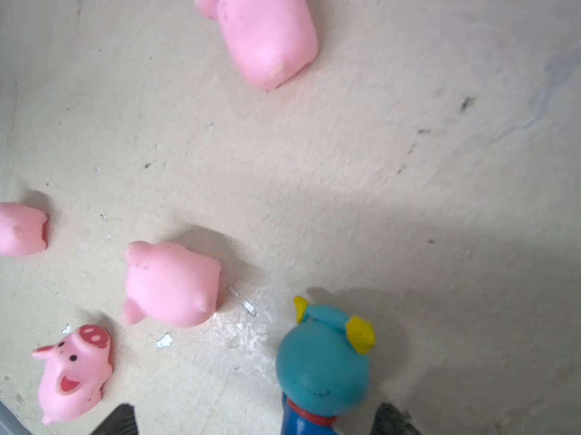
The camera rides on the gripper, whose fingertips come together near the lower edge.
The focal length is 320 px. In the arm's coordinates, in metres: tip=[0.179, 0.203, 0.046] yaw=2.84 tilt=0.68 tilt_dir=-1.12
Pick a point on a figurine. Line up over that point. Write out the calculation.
Figurine: at (321, 356)
Going straight down, the gripper lands at: (273, 405)
Error right in the image ≈ 0.018 m
Error up in the image ≈ 0.019 m
Image right, in the arm's axes = (cos(yaw), sin(yaw)) = (cos(2.84), sin(2.84)) = (-0.955, 0.297)
Image up, in the arm's axes = (-sin(yaw), cos(yaw)) = (-0.297, -0.955)
Move = error right × image right + error up × image up = 0.018 × (-0.955, 0.297) + 0.019 × (-0.297, -0.955) = (-0.023, -0.013) m
Target = tip + move = (0.179, 0.203) + (-0.023, -0.013) = (0.156, 0.190) m
Distance to move = √((-0.023)² + (-0.013)²) = 0.026 m
Already lined up (within 0.02 m)? 0.026 ≥ 0.02, so no
